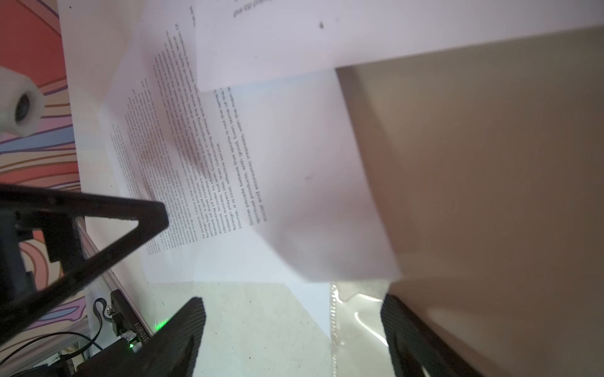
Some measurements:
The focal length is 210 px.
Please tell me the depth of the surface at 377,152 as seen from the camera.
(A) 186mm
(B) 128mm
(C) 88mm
C
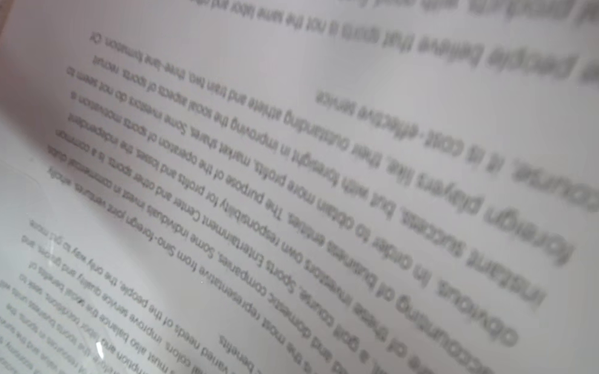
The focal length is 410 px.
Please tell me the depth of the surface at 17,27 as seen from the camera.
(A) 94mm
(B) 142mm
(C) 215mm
B
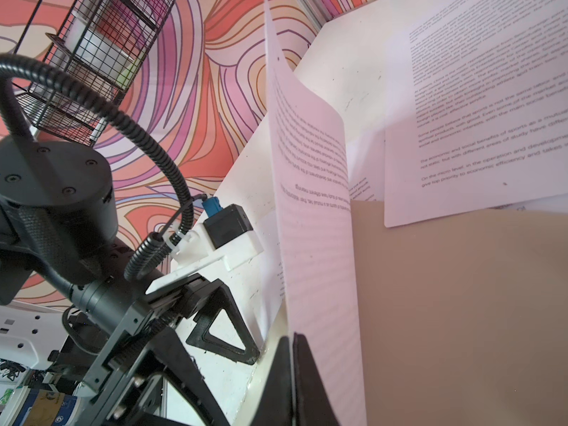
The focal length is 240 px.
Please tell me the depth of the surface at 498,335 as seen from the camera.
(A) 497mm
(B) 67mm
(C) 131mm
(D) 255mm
C
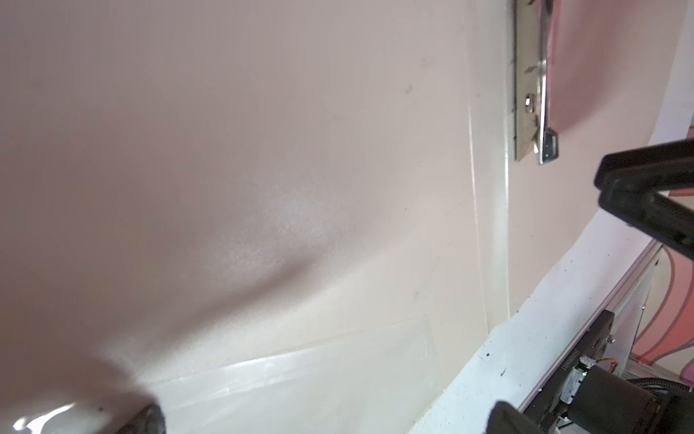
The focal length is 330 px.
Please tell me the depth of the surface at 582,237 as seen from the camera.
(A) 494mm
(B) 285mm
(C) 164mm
B
